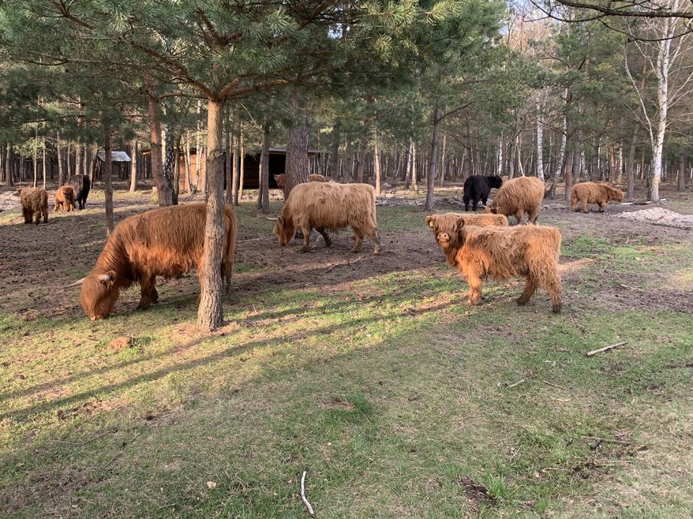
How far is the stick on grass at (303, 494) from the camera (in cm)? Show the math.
Opposite edges: (302, 471), (311, 517)
Actual span ~ 29.2 cm
Span in the image = sqrt((311 - 302)**2 + (517 - 471)**2) = 47 px
Focal length ~ 420 px
Distance from the camera = focal length * actual span / span in the image = 420 * 29.2 / 47 = 260.9 cm
